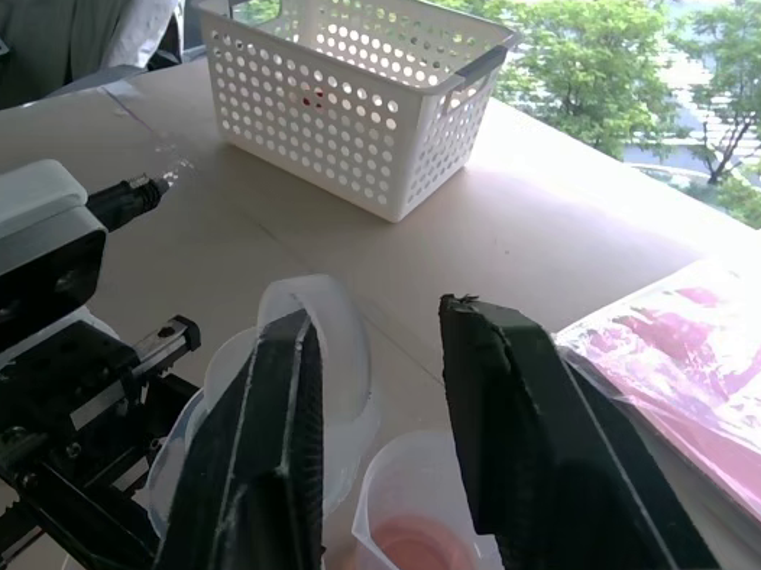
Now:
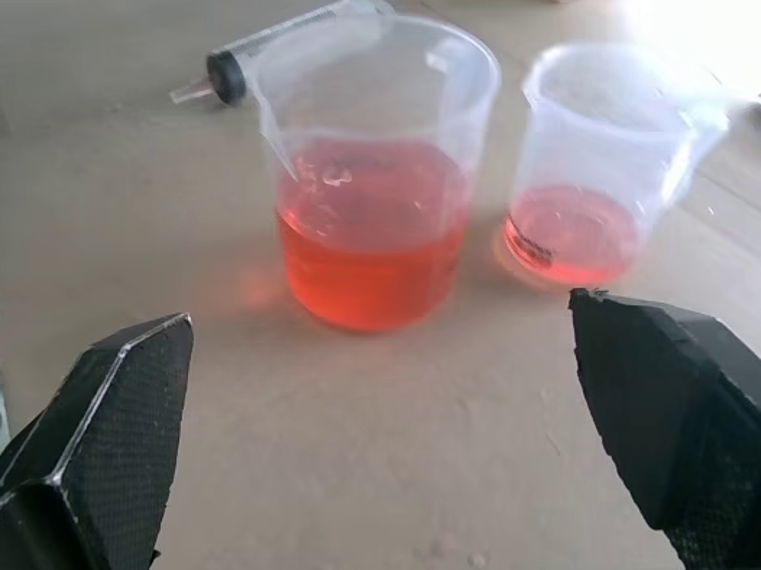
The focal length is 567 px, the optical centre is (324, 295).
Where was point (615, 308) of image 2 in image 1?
on the gripper
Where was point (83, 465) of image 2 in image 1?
on the gripper
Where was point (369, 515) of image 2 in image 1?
out of view
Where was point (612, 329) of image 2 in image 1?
on the gripper
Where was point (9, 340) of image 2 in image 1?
out of view
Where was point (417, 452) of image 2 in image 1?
out of view
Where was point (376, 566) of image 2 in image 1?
out of view
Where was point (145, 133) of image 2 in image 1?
out of view
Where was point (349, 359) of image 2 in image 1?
out of view
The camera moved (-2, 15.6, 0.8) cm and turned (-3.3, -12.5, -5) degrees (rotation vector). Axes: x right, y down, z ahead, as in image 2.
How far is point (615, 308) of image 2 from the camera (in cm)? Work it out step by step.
Same point in image 1: it moves with the camera, so can't triangulate
Depth: about 8.8 cm
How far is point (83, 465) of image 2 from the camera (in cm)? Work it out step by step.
Same point in image 1: it moves with the camera, so can't triangulate
Depth: about 6.3 cm
